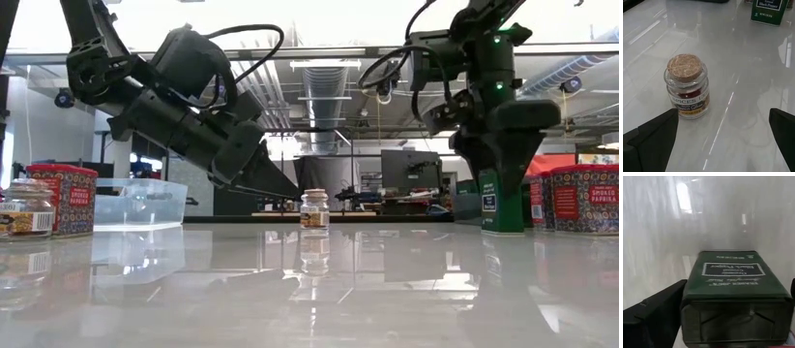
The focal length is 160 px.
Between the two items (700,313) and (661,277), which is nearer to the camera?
(700,313)

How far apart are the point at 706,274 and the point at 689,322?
33mm

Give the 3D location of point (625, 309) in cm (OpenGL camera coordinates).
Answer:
(-3.5, -2.0, -7.1)

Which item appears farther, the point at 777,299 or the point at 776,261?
the point at 776,261

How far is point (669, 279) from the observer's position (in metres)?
0.172

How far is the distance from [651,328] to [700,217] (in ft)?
0.347

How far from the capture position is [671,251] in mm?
161

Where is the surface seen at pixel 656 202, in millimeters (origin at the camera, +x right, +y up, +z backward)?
(-47, 53, -145)

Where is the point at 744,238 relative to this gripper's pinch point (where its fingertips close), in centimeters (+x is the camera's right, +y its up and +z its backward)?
(1.1, 4.1, -4.3)

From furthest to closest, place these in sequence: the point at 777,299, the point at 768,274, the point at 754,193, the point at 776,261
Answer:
the point at 776,261, the point at 754,193, the point at 768,274, the point at 777,299

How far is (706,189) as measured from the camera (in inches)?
5.43

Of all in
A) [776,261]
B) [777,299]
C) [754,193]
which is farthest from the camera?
[776,261]

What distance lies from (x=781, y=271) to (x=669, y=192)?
13.5cm

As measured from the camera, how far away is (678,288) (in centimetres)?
9.4

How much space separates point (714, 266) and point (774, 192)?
0.088 metres

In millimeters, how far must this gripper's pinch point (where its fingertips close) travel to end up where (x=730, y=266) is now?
17

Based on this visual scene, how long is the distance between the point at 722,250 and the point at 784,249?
0.064m

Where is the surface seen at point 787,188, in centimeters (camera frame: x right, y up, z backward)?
(7.0, 6.6, -13.1)

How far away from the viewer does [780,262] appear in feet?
0.512

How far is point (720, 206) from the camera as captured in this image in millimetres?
142

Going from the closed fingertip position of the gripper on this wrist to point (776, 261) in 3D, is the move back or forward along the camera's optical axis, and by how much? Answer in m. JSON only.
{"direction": "forward", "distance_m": 0.049}

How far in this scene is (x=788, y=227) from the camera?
5.63 inches

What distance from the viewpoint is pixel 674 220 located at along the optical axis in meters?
0.149

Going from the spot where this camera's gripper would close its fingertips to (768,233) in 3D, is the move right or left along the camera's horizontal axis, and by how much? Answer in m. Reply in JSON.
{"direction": "right", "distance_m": 0.034}

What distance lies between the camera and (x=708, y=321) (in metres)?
0.080

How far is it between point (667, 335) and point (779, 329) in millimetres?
59

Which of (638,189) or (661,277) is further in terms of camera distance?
(661,277)
